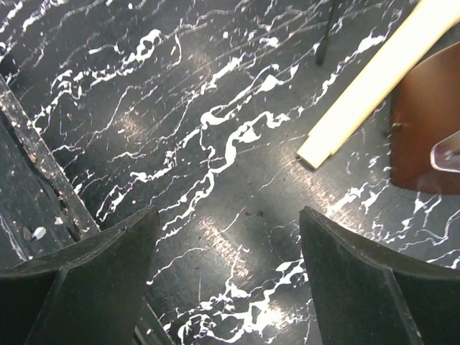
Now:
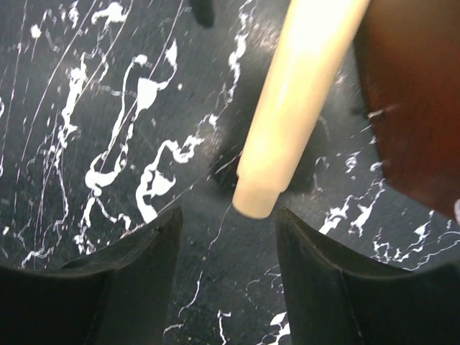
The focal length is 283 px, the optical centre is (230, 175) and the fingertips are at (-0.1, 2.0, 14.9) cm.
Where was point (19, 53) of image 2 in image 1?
[209, 40]
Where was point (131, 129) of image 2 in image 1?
[249, 98]
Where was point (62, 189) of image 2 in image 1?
[182, 117]
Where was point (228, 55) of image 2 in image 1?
[323, 81]
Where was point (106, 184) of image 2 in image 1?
[213, 124]
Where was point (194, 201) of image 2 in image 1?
[265, 154]
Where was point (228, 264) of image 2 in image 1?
[266, 206]
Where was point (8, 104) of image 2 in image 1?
[184, 60]
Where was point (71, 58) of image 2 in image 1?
[236, 52]
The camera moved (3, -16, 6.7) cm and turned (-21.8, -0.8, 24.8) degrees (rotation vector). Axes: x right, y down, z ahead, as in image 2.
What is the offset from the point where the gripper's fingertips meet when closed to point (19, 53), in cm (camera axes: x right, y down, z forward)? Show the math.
Same point in image 1: (209, 40)
Lens distortion: small
Without the rotation = (209, 40) rotated by (21.8, 0.8, -24.8) degrees = (108, -96)
Parallax in y = -96 − 53 = -149 px
Pixels from centre = -96 − 175 = -271 px
Depth = (focal length × move down − pixels from centre × move ahead) / parallax = (283 × (-16) − (-271) × 6.7) / (-149) = (-4528 − (-1815.7)) / (-149) = -2712.3 / (-149) = 18.2 cm
Right of the camera ≈ -13.8 cm
Down from the camera ≈ -8.0 cm
From the fingertips = (right, down, depth) − fingertips = (-13.8, -8.0, 18.2) − (-0.1, 2.0, 14.9) = (-13.7, -10.0, 3.3) cm
If I closed now, would that point be between the fingertips? no
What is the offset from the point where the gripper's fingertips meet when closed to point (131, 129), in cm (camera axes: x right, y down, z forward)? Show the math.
Same point in image 1: (249, 98)
Lens distortion: small
Without the rotation = (249, 98) rotated by (21.8, 0.8, -24.8) degrees = (190, -37)
Parallax in y = -37 − 129 = -166 px
Pixels from centre = -37 − 175 = -212 px
Depth = (focal length × move down − pixels from centre × move ahead) / parallax = (283 × (-16) − (-212) × 6.7) / (-166) = (-4528 − (-1420.4)) / (-166) = -3107.6 / (-166) = 18.7 cm
Right of the camera = (x − centre x) × depth / focal length = (131 − 230) × 18.7 / 283 = -6.5 cm
Down from the camera = (y − centre y) × depth / focal length = (129 − 175) × 18.7 / 283 = -3.0 cm
From the fingertips = (right, down, depth) − fingertips = (-6.5, -3.0, 18.7) − (-0.1, 2.0, 14.9) = (-6.4, -5.0, 3.8) cm
If I closed now, would that point be between the fingertips? no
